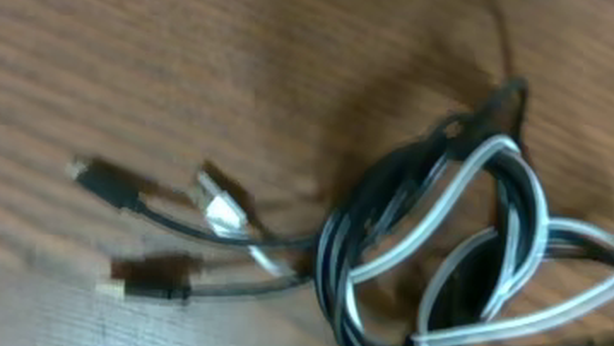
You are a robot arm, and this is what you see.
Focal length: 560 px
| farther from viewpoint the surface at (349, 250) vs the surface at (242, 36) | The surface at (242, 36) |
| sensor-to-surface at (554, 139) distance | 248 millimetres |
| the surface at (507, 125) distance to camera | 244 millimetres |
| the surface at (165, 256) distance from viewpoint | 233 millimetres |
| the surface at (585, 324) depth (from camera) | 248 millimetres |
